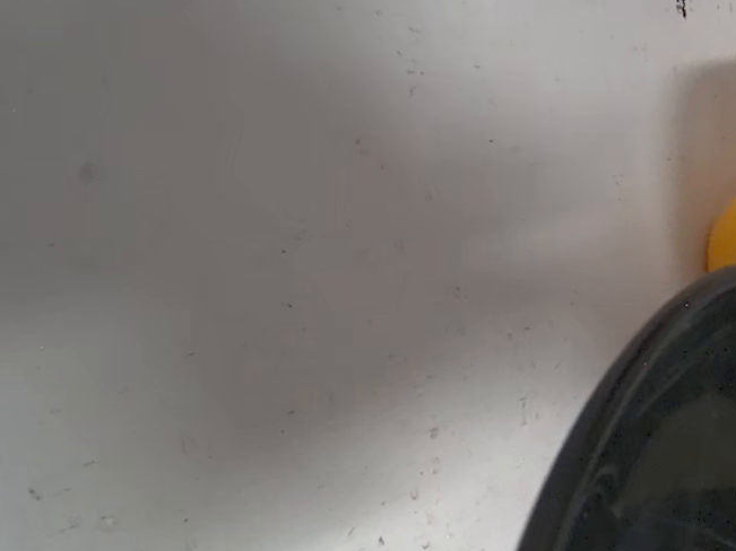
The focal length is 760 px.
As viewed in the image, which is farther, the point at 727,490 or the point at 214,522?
the point at 214,522

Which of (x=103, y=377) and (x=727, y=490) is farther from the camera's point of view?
(x=103, y=377)

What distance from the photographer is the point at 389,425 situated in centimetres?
25.5

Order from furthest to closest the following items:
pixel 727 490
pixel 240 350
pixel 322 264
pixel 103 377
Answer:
pixel 322 264 → pixel 240 350 → pixel 103 377 → pixel 727 490

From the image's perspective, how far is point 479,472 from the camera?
0.919 ft

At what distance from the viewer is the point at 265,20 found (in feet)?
0.808

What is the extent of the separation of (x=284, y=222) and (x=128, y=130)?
0.050m

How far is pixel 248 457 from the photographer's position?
22.0 cm

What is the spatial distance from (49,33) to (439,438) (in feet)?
0.537

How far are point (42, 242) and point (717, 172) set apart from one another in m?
0.378

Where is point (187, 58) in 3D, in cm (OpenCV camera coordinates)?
(-4.9, -5.5, 22.7)

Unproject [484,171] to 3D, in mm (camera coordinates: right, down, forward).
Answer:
(48, -37, 303)

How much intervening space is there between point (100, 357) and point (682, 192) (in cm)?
32.3

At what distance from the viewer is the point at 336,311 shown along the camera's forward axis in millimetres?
247

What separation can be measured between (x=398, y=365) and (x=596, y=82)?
0.182 metres

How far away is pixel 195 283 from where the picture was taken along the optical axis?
0.218 metres

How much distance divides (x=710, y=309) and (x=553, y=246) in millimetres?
212

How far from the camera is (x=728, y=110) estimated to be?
17.94 inches

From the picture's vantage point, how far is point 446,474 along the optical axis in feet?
0.881

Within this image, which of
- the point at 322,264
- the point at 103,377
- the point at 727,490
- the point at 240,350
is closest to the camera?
the point at 727,490

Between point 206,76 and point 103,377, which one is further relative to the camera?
point 206,76

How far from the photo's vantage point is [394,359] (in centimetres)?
26.0

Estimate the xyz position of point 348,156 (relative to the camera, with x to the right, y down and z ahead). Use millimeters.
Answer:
(-5, -36, 260)
